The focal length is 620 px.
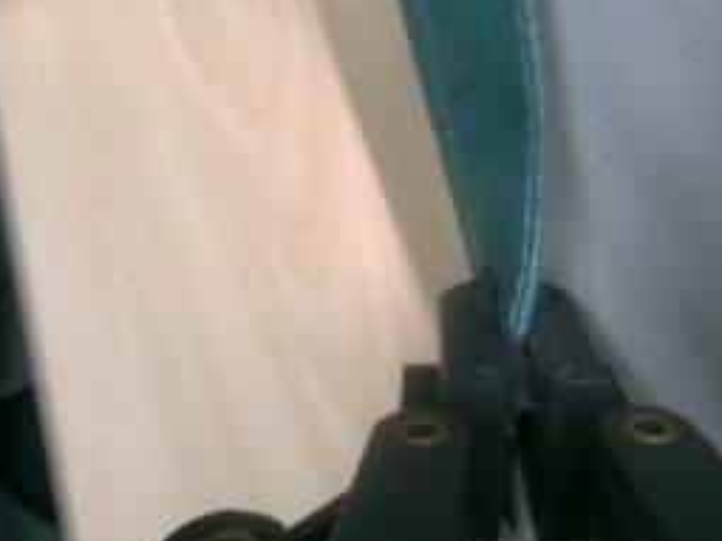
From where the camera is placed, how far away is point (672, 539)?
0.050 meters

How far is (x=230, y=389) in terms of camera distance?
136 mm

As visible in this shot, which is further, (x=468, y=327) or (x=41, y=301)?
(x=41, y=301)

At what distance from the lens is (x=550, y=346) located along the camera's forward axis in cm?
8.2

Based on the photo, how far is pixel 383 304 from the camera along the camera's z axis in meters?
0.135

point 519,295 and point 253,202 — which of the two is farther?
point 253,202

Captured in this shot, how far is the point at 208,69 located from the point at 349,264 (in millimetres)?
63

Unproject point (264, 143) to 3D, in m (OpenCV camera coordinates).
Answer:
(-0.022, -0.030, 0.151)

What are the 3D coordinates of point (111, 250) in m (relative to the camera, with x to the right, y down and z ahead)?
(-0.056, -0.004, 0.149)

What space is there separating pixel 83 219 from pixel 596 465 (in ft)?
0.424

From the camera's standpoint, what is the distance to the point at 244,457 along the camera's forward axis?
5.19 inches

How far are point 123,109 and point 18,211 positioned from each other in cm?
3.4

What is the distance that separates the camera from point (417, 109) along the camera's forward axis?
14.7 cm

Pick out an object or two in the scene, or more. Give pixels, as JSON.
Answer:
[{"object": "teal hem", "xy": [485, 120]}]

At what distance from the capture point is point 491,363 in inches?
3.09

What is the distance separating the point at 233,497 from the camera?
130 mm

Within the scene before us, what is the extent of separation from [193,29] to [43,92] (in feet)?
0.131

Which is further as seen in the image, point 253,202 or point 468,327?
point 253,202
